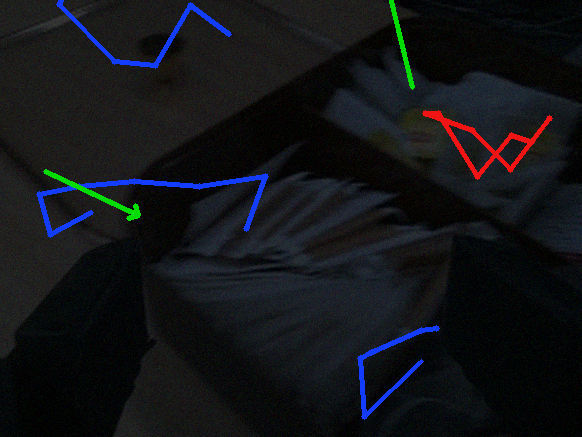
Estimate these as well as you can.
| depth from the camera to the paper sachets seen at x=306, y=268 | 20.4 centimetres. |
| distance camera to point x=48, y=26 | 39.5 centimetres. |
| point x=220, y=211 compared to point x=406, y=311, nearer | Point x=406, y=311. |
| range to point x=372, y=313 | 18.2 centimetres. |
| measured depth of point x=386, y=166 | 24.3 centimetres. |
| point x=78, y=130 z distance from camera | 31.4 centimetres. |
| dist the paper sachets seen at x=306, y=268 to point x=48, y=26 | 33.4 centimetres. |
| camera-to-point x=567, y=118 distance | 29.2 centimetres. |
